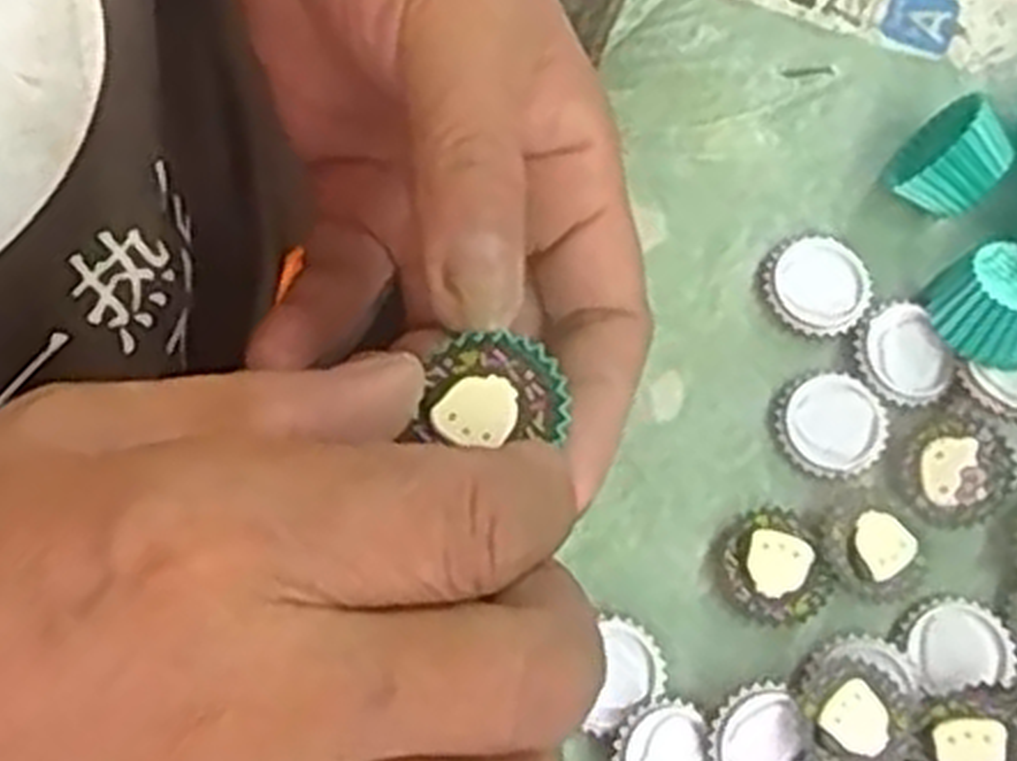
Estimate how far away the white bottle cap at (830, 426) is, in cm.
32.6
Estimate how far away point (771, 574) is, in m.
0.312
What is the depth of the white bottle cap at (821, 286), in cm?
33.8
